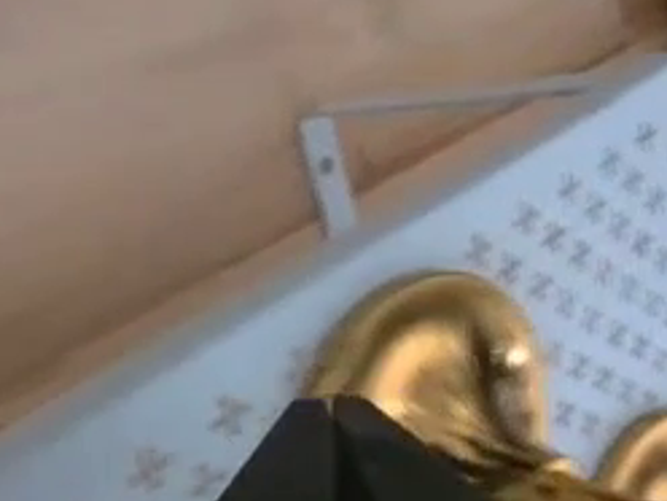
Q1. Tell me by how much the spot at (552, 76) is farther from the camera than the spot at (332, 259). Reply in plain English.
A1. 26.2 centimeters.

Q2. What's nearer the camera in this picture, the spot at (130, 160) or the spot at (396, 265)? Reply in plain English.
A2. That's the spot at (396, 265).

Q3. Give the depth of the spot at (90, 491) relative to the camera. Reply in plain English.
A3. Approximately 12.3 centimeters.

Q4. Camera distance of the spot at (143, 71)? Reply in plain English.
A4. Somewhere near 27.6 centimeters.

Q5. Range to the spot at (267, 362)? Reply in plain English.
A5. That's 14.2 centimeters.

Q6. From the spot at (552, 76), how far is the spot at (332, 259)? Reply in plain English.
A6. roughly 29.2 centimeters

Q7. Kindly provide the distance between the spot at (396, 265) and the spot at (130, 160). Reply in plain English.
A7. 14.2 centimeters

